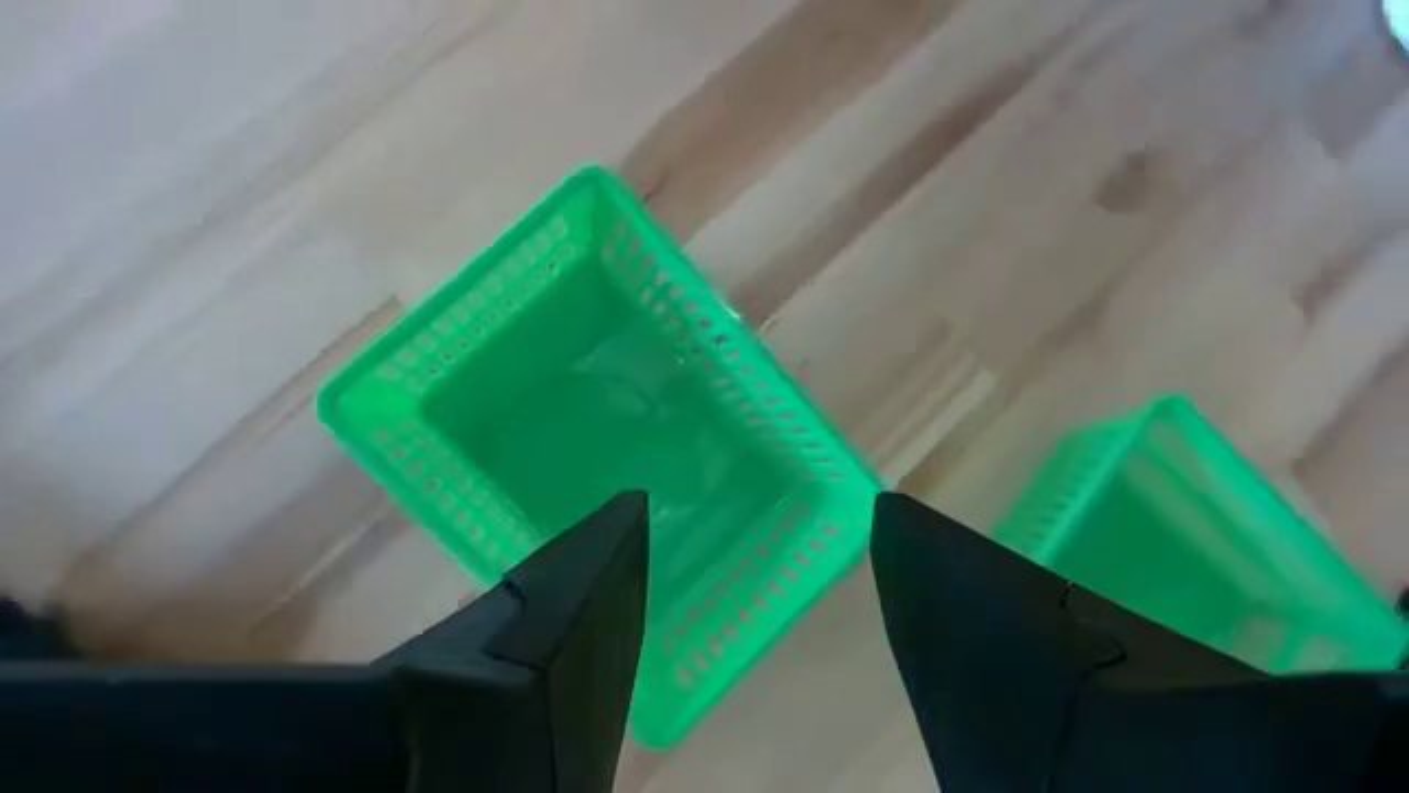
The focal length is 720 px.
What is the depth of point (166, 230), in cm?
24.6
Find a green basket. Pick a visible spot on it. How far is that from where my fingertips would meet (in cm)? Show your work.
Where the fingertips would meet: at (775, 528), depth: about 11.0 cm
Green basket: at (575, 382), depth: about 27.3 cm
Forward = object depth - fingertip depth = 27.3 - 11.0 = 16.3 cm
Right of the fingertips: about -6.1 cm
Down from the fingertips: about -2.7 cm
Straight-line distance = sqrt(forward^2 + right^2 + down^2) = sqrt(16.3^2 + (-6.1)^2 + (-2.7)^2) = 17.6 cm
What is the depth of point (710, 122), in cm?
28.5
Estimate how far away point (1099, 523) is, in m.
0.312
